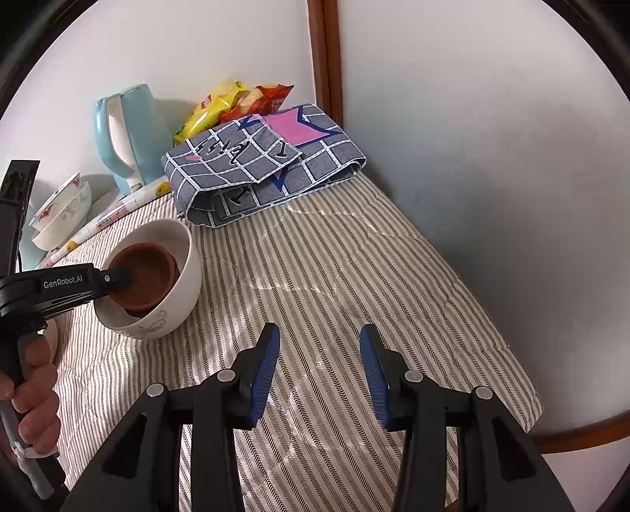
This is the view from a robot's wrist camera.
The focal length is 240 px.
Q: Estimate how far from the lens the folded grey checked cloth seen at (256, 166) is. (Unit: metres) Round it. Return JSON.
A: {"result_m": 0.30}
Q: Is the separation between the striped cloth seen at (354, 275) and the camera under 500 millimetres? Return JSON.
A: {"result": true}
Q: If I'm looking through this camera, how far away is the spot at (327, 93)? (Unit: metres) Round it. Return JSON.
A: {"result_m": 0.47}
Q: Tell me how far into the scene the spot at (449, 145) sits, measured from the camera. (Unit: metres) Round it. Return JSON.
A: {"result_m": 0.28}
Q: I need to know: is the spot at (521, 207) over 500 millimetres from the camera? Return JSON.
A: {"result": false}
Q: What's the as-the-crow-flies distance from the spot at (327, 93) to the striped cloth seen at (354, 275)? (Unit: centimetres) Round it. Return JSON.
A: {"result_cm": 49}
